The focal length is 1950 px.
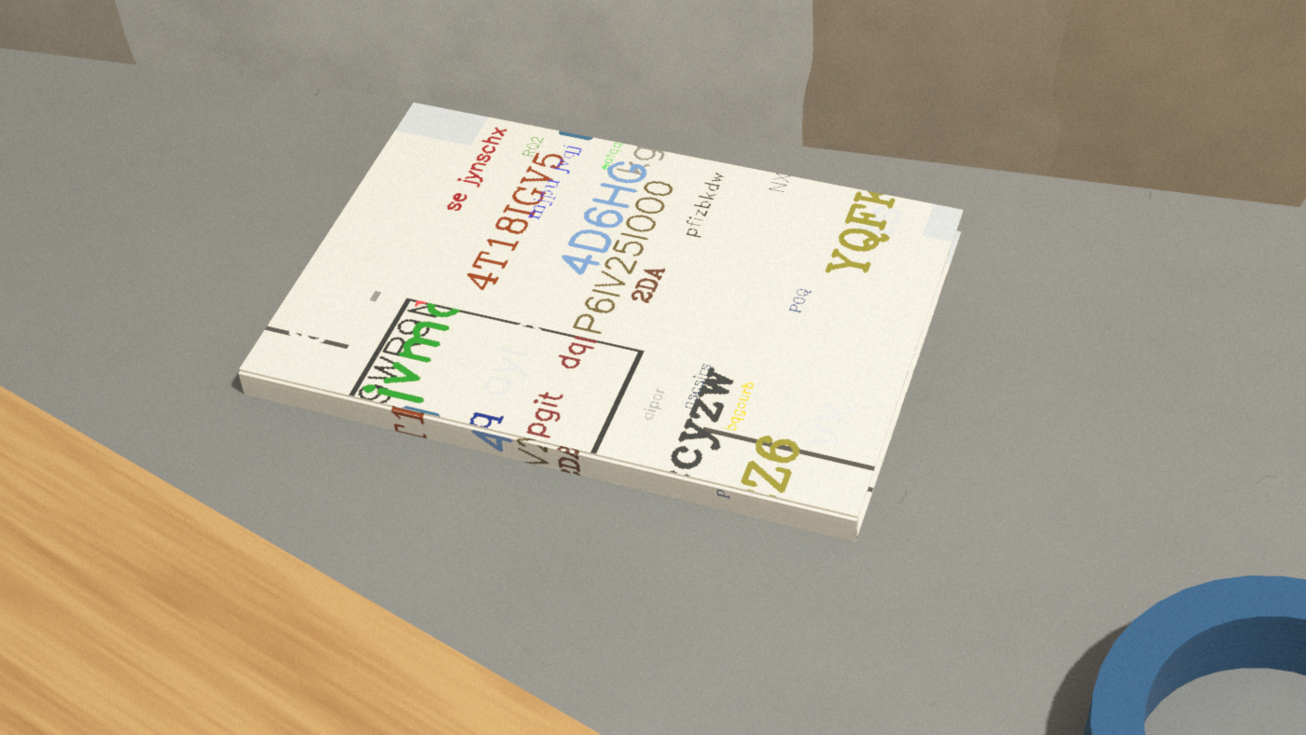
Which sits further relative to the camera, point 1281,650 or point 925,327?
point 925,327

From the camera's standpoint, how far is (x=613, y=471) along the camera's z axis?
22.83 inches

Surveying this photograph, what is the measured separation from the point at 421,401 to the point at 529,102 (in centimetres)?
41.7

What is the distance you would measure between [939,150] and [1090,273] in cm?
31.9

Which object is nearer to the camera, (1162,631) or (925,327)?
(1162,631)

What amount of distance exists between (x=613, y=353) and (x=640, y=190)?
7.5 cm

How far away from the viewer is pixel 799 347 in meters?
0.604

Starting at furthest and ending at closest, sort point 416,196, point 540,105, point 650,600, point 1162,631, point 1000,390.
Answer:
point 540,105
point 416,196
point 1000,390
point 650,600
point 1162,631

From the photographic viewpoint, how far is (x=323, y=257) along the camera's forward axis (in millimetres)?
640

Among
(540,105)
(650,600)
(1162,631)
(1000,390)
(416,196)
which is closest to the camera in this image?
(1162,631)

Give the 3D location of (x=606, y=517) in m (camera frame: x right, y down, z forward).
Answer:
(-0.014, 0.044, 0.576)

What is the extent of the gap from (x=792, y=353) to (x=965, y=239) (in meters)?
0.087

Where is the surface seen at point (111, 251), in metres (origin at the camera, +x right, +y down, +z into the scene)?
(-0.184, -0.039, 0.663)

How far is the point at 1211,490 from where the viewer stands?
0.574m

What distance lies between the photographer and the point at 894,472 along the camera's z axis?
0.583 meters

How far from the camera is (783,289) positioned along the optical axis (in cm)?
62.2

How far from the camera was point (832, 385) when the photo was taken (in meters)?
0.593

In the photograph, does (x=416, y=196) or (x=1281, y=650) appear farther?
(x=416, y=196)

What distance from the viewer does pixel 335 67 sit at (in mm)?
999

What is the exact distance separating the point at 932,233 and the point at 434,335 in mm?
165

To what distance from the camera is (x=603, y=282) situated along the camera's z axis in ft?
2.058

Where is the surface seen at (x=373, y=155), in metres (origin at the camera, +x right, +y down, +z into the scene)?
(-0.099, -0.075, 0.691)

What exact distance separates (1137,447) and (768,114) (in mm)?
408
